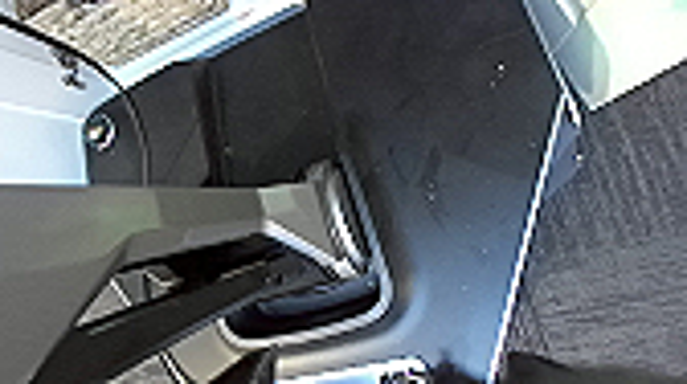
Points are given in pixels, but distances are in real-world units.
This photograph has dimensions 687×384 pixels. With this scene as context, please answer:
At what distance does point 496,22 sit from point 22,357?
0.450 m

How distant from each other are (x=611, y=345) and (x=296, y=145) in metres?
0.606

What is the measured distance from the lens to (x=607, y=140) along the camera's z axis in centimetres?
58.4

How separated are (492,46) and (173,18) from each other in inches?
23.04

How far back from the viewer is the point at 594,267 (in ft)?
1.940

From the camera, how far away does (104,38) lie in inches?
26.59

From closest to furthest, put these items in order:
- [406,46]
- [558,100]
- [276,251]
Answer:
[276,251]
[558,100]
[406,46]

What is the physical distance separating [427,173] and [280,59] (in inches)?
11.02

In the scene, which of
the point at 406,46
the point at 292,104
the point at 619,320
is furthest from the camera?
the point at 619,320

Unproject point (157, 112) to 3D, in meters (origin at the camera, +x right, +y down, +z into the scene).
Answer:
(-0.264, -0.124, 0.533)

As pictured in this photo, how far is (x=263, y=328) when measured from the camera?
1.444ft

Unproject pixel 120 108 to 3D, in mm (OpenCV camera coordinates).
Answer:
(-332, -136, 553)

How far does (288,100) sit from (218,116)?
11.5 cm

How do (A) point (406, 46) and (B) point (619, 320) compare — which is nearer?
(A) point (406, 46)

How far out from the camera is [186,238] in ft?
0.596

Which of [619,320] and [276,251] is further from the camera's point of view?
[619,320]

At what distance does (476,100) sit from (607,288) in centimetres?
44.4

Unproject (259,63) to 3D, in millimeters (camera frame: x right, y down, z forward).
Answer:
(-110, -196, 529)

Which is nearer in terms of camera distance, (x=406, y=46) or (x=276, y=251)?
(x=276, y=251)

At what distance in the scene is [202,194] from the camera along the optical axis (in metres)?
0.200

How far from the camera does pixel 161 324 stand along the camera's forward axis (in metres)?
0.161

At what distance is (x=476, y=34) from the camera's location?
1.272ft

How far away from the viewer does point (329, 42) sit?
0.450 metres
